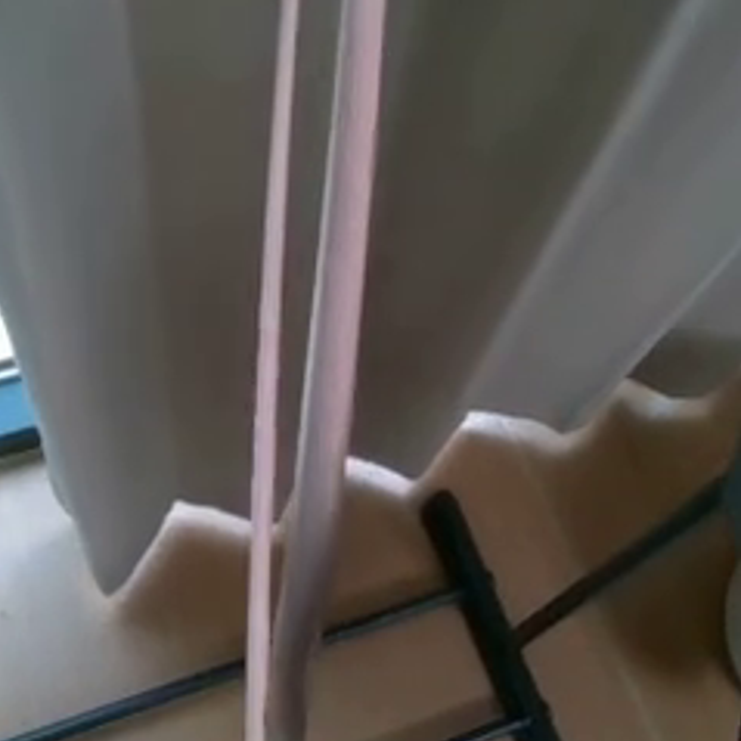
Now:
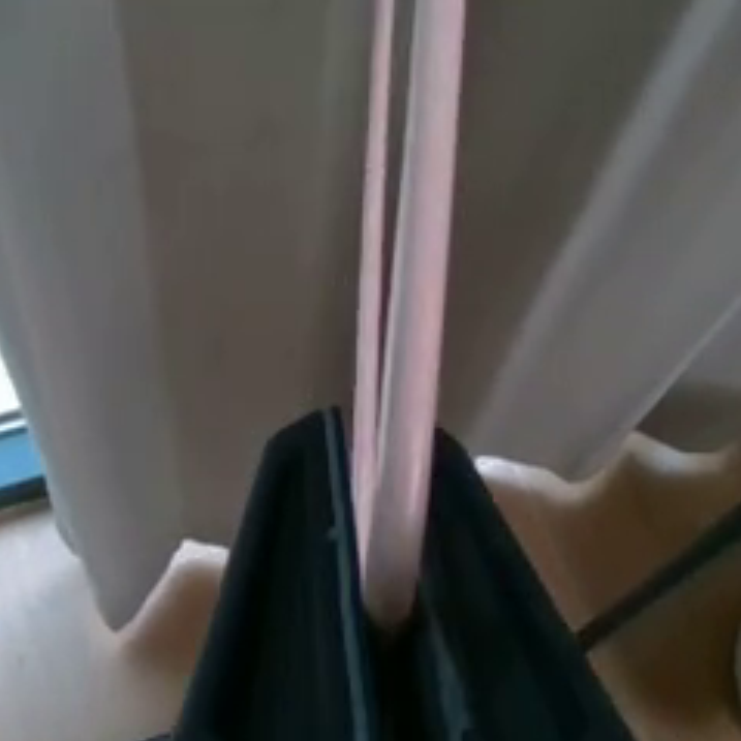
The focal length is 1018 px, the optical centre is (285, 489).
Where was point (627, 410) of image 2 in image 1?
[620, 361]
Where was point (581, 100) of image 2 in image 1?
[590, 34]
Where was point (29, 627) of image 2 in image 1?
[15, 583]
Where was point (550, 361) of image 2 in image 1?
[545, 312]
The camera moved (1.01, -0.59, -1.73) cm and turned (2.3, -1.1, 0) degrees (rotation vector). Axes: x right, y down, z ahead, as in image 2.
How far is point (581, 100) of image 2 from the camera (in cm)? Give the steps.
Match in image 1: (590, 34)
Lens distortion: small
With the camera's turn undone = (590, 34) rotated by (-2.3, 1.1, 0) degrees = (606, 80)
Shift in x = 606 - 581 = 25 px
Pixels from centre = 606 - 285 = 321 px
Depth = (focal length * move right - pixels from centre * move ahead) / shift = (1018 * 1.01 - 321 * (-1.73)) / 25 = (1028.18 - (-555.33)) / 25 = 1583.51 / 25 = 63.3 cm
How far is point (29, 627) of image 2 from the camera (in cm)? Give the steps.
Match in image 1: (15, 583)
Lens distortion: small
With the camera's turn undone = (15, 583) rotated by (-2.3, 1.1, 0) degrees = (35, 624)
Shift in x = 35 - 29 = 6 px, too small to triangulate
Depth by eye ≈ 117.6 cm
